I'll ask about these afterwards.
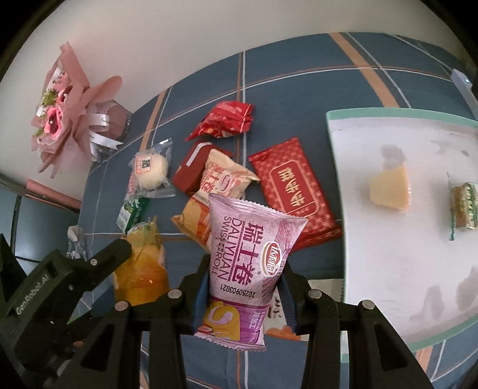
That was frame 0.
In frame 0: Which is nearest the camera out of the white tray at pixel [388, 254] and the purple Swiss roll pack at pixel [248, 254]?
purple Swiss roll pack
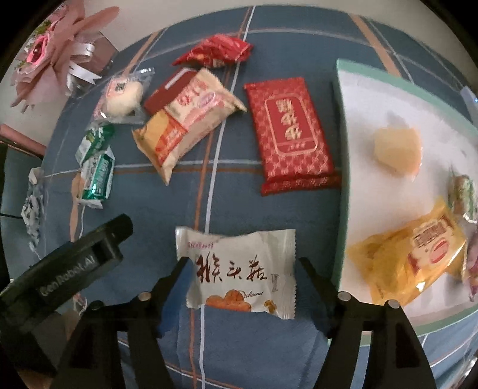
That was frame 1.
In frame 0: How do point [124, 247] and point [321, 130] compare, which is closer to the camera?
point [124, 247]
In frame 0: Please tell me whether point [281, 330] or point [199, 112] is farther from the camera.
point [199, 112]
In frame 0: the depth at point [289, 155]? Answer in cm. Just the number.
17.3
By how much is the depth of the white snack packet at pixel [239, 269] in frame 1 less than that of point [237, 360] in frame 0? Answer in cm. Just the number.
2.4
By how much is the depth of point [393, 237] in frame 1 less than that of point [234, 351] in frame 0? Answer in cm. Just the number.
6.4
